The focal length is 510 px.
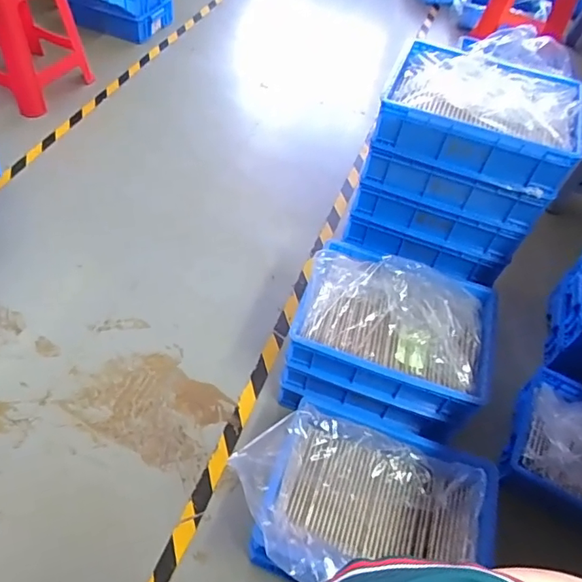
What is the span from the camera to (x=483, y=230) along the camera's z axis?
46.93 inches

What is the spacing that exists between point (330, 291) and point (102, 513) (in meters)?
0.679

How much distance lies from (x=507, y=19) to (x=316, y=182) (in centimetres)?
138.0

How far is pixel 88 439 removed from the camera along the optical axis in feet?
3.785

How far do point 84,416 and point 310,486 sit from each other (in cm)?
56.9

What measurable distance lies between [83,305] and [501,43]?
5.192 ft

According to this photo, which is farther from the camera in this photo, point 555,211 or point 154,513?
point 555,211

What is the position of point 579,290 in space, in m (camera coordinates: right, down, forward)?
(0.782, -0.003, 1.415)

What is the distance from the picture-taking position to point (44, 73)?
1.837 m

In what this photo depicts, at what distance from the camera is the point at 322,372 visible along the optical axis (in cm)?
110.2

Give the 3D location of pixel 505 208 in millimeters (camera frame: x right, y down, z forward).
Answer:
(474, -182, 1146)

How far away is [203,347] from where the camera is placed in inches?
52.94

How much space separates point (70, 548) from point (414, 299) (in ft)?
2.904

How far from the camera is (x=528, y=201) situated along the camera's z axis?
110.6 cm

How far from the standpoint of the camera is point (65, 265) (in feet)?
4.875

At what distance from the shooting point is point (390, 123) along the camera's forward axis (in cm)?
108.2

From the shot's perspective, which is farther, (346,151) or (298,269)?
(346,151)

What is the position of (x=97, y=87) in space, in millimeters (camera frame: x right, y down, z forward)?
(-764, -802, 1957)

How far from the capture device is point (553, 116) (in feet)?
3.607

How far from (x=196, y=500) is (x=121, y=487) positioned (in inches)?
6.59

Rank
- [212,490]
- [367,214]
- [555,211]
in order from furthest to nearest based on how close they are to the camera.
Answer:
[555,211]
[367,214]
[212,490]

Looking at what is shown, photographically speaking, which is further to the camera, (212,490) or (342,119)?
(342,119)

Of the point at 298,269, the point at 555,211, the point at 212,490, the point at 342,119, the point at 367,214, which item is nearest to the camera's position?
the point at 212,490
